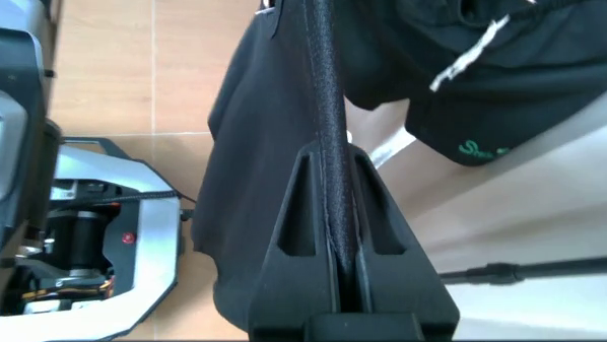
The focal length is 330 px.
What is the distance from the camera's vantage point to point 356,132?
1.33 meters

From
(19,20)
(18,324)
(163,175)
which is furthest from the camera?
(163,175)

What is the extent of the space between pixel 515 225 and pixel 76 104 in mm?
1410

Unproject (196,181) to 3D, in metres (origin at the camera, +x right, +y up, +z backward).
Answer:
(-0.392, -0.036, -1.192)

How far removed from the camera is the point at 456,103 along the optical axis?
2.098ft

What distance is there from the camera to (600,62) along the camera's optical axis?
0.51 m

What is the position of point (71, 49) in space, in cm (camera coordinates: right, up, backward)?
(-88.8, 46.6, -122.8)

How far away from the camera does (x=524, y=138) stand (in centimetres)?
62.1

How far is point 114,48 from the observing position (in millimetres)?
1276

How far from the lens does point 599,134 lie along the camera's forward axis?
52.1cm

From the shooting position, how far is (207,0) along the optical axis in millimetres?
1478

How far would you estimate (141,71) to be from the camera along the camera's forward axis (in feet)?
4.18

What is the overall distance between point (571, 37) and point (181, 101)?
3.923 ft

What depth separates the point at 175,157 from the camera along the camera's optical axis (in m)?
1.20

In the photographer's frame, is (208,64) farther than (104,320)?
Yes

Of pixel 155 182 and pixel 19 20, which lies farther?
pixel 155 182

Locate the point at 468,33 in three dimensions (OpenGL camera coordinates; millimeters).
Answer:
(268, 223, -520)

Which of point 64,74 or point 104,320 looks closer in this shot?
point 104,320

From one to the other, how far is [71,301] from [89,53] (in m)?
0.91

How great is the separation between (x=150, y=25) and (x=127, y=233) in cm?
93.0

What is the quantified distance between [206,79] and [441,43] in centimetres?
103.8

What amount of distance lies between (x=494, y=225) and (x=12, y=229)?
2.849ft

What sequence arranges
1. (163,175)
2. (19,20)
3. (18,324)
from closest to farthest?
(19,20), (18,324), (163,175)
